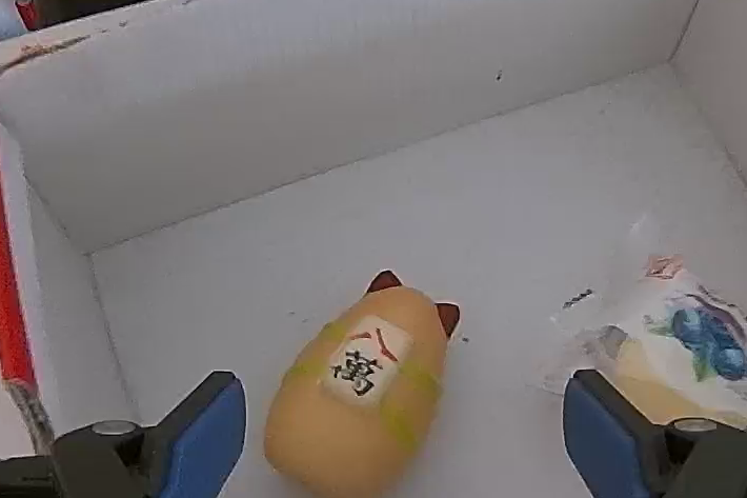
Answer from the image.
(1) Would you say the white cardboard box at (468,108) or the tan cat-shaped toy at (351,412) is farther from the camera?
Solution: The white cardboard box.
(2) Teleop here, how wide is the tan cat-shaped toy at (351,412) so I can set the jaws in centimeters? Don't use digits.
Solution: Five centimetres.
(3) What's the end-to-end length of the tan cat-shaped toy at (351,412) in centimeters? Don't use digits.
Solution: Seven centimetres.
